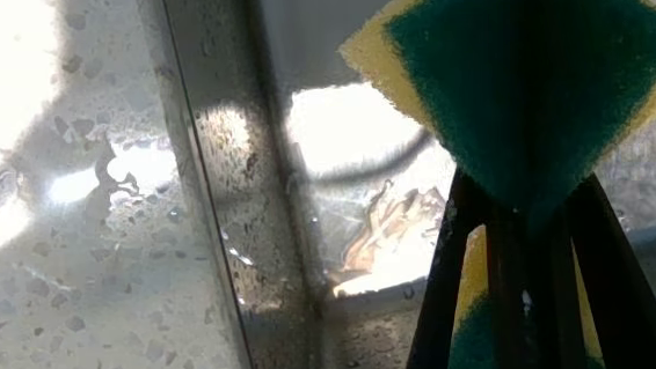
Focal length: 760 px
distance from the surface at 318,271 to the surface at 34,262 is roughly 23.9 cm
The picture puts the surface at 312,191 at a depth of 39.7 cm.
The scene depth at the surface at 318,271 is 40.3 cm.
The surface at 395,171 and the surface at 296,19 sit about 9.2 cm from each other.
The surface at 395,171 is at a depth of 39.9 cm.
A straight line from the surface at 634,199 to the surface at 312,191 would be 18.2 cm long.
